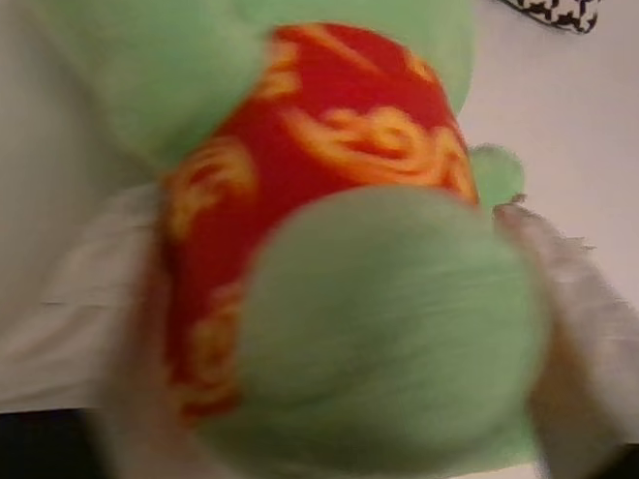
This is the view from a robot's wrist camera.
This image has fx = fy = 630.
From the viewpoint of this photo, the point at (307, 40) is 12.7 centimeters away.
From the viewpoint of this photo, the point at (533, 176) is 30.3 centimeters away.
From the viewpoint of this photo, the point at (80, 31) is 13.6 centimeters away.
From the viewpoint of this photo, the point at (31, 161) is 15.4 centimeters away.
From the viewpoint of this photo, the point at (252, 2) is 13.0 centimeters away.
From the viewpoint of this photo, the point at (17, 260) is 13.8 centimeters away.
